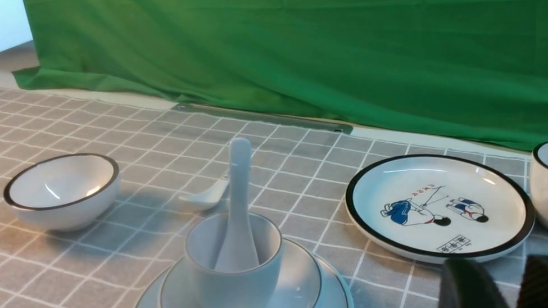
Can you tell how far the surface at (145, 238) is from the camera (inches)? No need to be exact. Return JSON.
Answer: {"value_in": 21}
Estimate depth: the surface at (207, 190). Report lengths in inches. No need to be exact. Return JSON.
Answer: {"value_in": 24}
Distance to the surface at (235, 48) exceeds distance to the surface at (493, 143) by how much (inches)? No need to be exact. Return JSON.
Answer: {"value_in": 5}
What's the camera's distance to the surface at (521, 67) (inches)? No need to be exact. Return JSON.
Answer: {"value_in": 24}
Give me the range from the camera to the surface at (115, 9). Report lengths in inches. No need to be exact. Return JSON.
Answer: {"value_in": 33}
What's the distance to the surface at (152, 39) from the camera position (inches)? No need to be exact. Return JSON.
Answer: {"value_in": 33}
